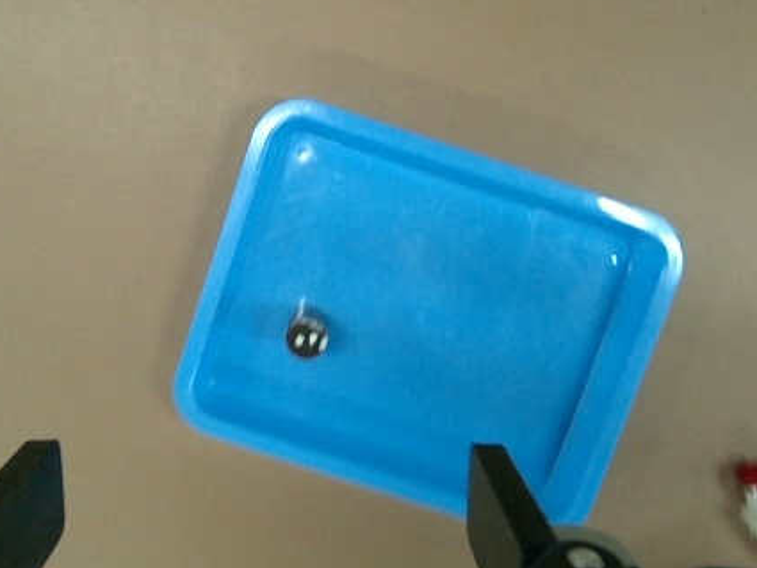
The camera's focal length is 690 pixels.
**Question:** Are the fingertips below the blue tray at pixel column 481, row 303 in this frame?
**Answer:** Yes.

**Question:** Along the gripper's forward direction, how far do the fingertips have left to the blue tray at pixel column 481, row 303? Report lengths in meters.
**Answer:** Along the tool axis, the blue tray at pixel column 481, row 303 sits beyond the tool tip by 0.374 m.

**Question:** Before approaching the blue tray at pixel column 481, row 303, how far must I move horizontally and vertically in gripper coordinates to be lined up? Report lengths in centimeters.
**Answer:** The sideways and vertical offset from the gripper's axis to the blue tray at pixel column 481, row 303 is 14.5 cm right and 3.5 cm down.

